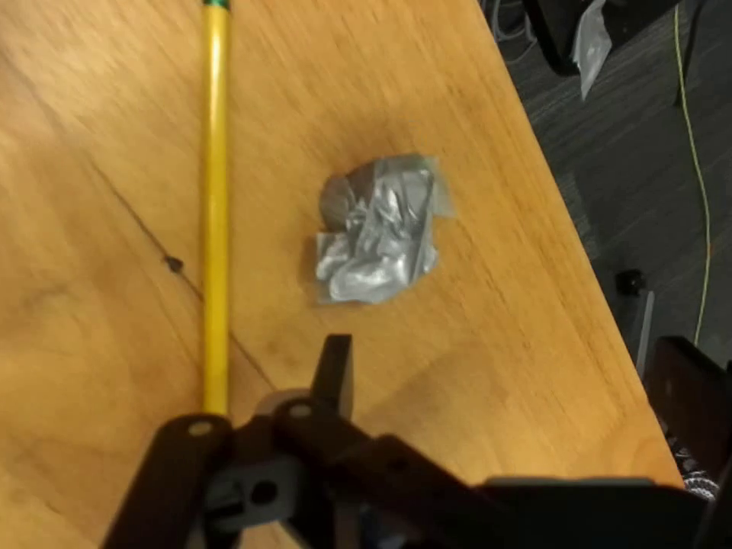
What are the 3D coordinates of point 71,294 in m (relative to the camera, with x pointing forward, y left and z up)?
(0.172, 0.087, -0.006)

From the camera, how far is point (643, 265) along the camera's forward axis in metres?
1.427

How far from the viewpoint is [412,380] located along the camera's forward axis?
22.6 centimetres

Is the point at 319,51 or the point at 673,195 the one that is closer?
the point at 319,51

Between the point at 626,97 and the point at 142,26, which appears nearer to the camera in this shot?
the point at 142,26

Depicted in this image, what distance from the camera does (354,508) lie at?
93 mm

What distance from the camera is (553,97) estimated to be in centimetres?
121.6

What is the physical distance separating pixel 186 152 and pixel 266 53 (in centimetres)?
4.1

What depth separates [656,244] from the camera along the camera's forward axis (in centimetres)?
142.9

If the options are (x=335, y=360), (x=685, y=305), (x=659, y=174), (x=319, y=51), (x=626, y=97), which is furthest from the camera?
(x=685, y=305)

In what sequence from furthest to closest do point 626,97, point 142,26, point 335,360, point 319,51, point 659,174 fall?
point 659,174, point 626,97, point 319,51, point 142,26, point 335,360

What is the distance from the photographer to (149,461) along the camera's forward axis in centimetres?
10.0

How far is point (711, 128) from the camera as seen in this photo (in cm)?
142.9

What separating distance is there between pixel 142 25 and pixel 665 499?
176 millimetres

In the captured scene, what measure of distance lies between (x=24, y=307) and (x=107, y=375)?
0.031 meters

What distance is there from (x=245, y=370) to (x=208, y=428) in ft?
0.293

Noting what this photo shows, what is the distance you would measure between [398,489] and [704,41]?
165.5 centimetres

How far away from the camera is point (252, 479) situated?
11.3 cm

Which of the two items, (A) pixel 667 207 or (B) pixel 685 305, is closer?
(A) pixel 667 207

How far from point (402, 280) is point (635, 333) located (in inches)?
56.49

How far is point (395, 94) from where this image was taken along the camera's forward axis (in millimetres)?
201

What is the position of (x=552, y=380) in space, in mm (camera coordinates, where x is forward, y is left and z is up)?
(257, -87, -50)

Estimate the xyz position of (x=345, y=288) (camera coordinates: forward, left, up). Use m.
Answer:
(0.190, 0.007, -0.005)
